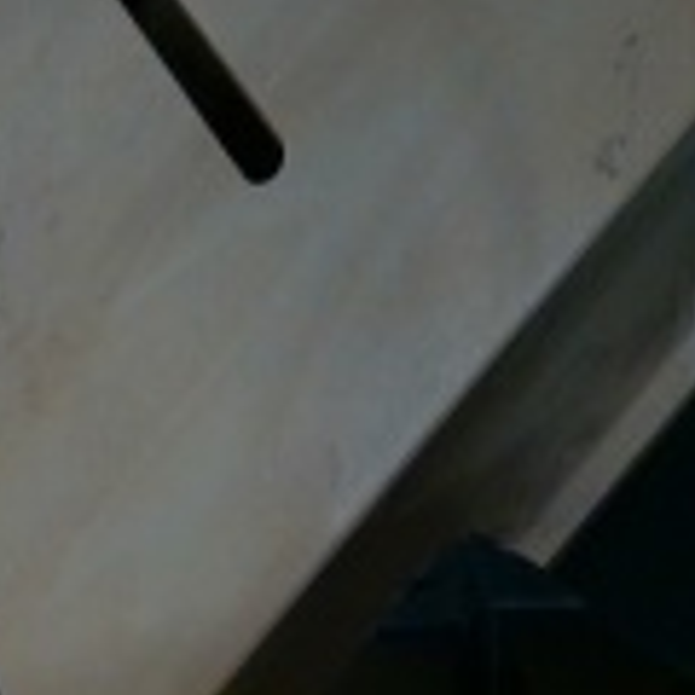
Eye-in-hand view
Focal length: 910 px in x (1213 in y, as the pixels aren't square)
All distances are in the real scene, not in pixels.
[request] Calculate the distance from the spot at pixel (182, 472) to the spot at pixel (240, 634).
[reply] 0.9 in.
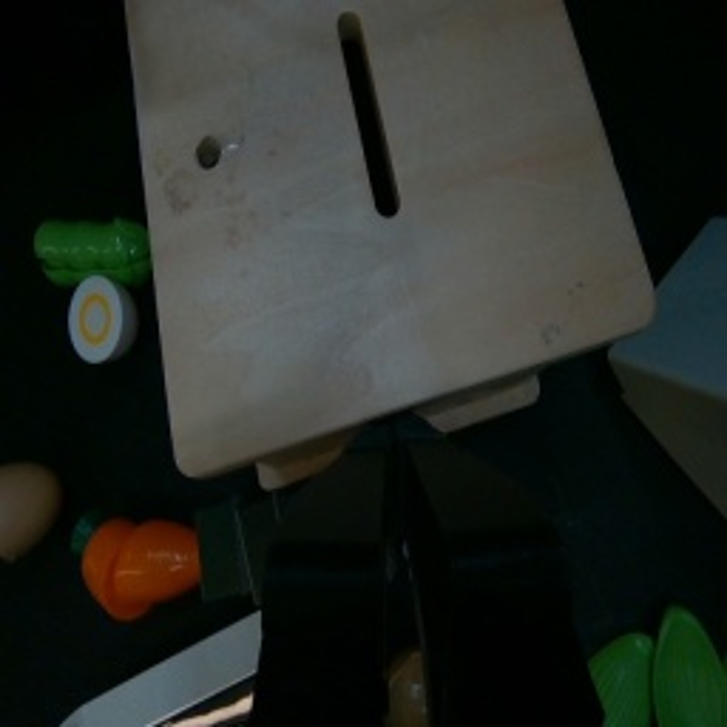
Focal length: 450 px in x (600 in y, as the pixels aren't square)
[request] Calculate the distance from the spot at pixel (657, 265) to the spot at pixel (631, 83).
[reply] 3.5 in.
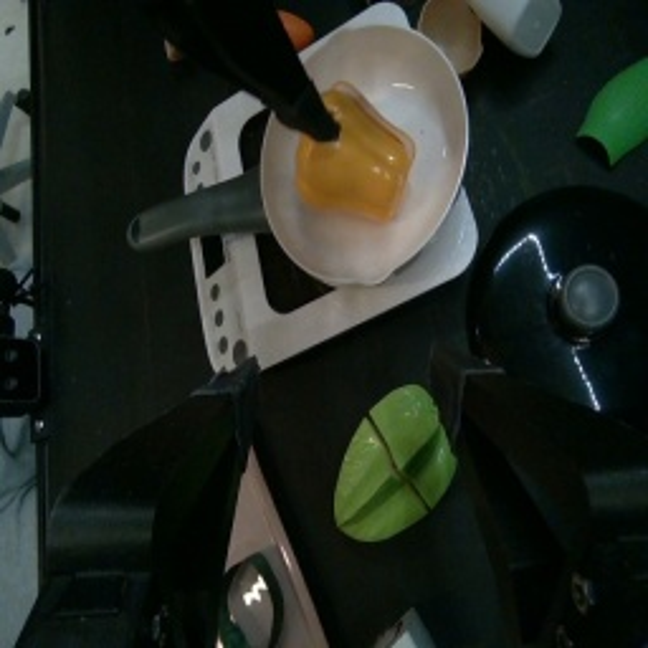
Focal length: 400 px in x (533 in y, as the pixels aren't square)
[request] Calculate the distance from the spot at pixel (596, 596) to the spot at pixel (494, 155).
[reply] 9.0 in.
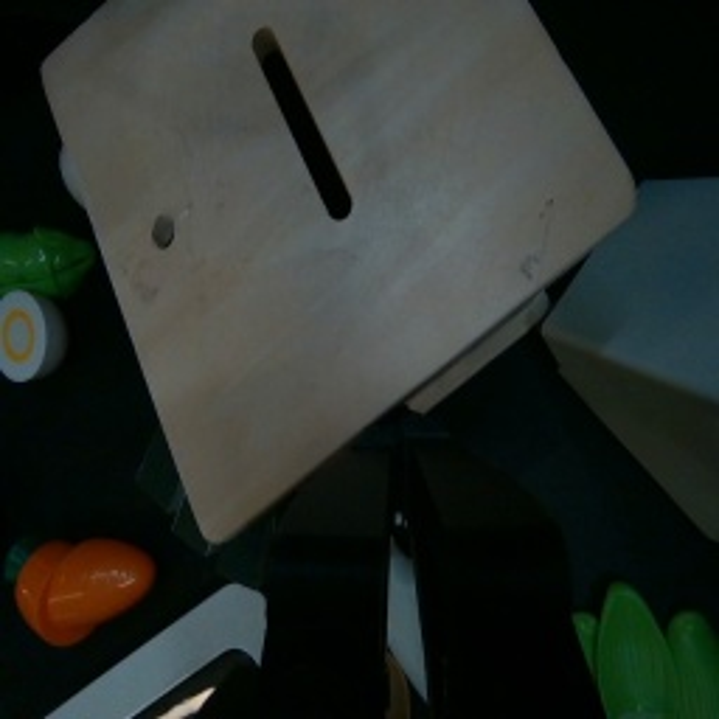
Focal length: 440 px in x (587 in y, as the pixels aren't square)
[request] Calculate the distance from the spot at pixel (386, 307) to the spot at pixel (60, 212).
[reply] 11.2 in.
